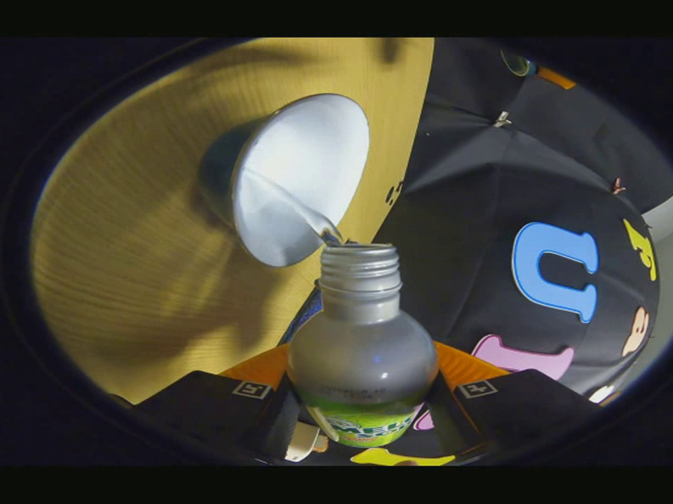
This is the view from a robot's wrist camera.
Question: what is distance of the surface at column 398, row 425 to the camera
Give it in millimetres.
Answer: 83 mm.

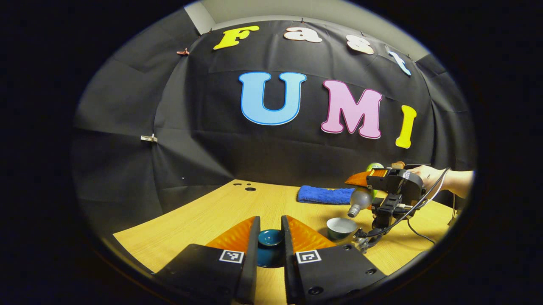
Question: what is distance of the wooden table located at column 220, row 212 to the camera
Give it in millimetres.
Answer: 361 mm.

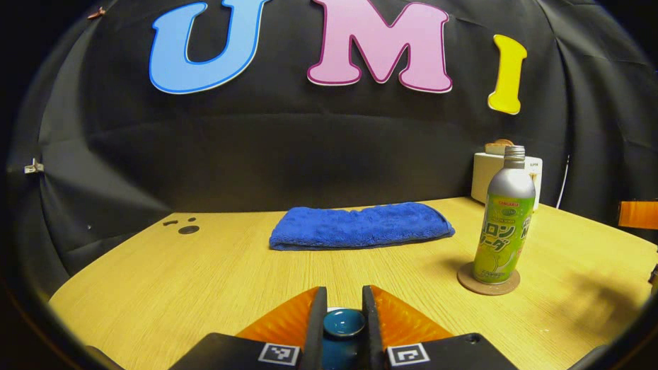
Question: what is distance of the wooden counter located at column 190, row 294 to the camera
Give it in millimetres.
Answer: 227 mm.

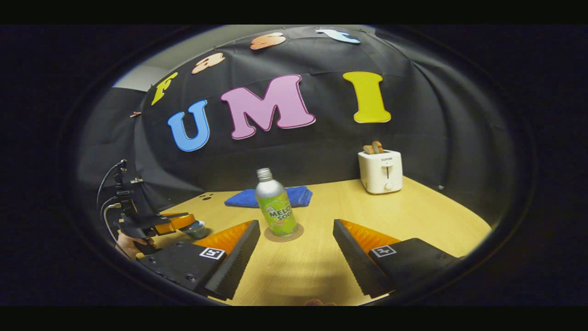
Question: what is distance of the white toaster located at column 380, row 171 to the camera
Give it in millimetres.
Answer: 449 mm.

